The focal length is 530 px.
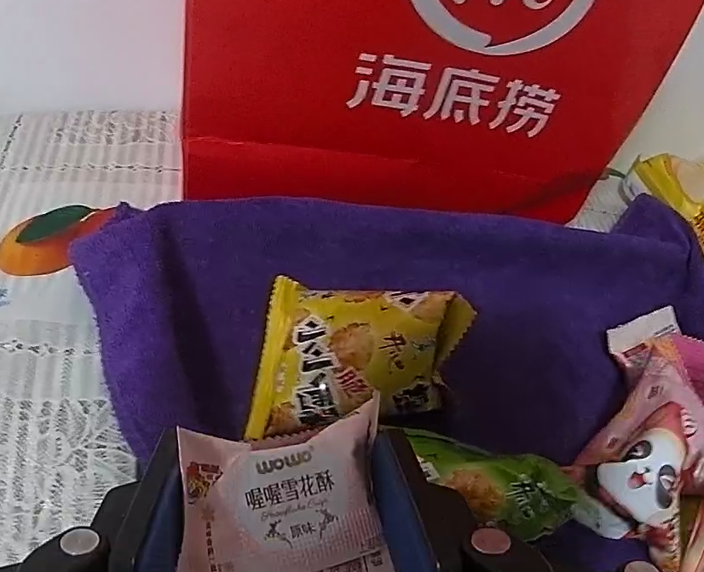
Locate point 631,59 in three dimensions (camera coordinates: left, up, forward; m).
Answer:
(-0.133, 0.105, 0.202)

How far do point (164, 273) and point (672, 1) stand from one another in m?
0.249

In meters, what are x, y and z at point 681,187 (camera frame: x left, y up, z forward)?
(-0.248, 0.075, 0.330)

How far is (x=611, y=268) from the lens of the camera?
10.88 inches

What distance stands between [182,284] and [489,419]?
138 mm

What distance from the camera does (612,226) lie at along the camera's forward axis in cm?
34.8

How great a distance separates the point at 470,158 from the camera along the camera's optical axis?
0.238 metres

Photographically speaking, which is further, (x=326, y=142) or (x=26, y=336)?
(x=326, y=142)

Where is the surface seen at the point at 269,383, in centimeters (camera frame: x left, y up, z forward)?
(3.0, -3.6, 18.8)

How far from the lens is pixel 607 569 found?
0.180 metres

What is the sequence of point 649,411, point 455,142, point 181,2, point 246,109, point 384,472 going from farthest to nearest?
point 181,2 → point 455,142 → point 246,109 → point 649,411 → point 384,472

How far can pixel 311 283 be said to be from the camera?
0.224m

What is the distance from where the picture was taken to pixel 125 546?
7.0 centimetres

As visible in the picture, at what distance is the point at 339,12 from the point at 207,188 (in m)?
0.102

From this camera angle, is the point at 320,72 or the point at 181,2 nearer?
the point at 320,72

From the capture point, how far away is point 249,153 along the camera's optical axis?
0.219m

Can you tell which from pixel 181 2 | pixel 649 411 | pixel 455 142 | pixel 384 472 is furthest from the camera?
pixel 181 2

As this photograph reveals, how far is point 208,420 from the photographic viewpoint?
17.0cm

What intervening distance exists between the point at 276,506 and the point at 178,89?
273mm

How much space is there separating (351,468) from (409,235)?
141 millimetres

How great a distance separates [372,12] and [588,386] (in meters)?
0.196

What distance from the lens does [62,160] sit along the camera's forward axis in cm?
25.5

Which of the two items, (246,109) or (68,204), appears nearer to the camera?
(246,109)
